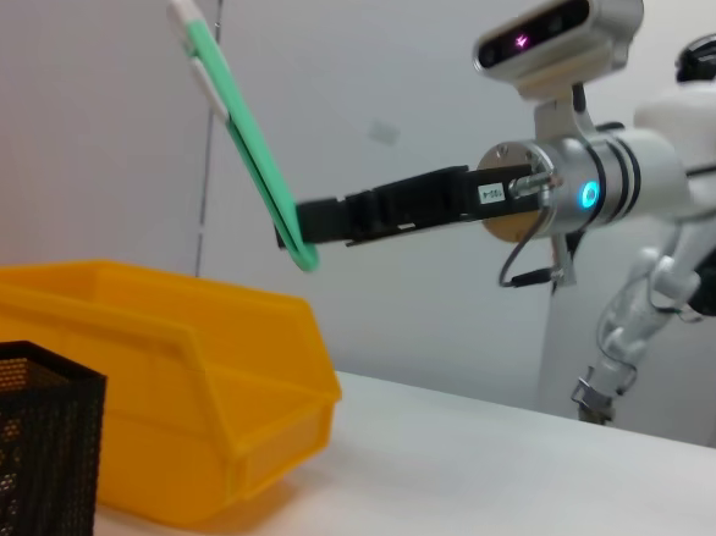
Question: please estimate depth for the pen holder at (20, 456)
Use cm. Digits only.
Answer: 30.0

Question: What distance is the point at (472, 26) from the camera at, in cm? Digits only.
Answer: 79.7

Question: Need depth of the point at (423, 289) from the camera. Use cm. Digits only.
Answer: 83.8

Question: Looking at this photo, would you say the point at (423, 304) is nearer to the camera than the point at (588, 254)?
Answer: Yes.

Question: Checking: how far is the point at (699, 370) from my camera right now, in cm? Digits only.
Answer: 230.4

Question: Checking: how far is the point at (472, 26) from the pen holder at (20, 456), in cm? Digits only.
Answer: 65.1

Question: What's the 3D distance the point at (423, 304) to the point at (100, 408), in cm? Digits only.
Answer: 54.5

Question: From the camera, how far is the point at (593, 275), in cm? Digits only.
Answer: 238.5

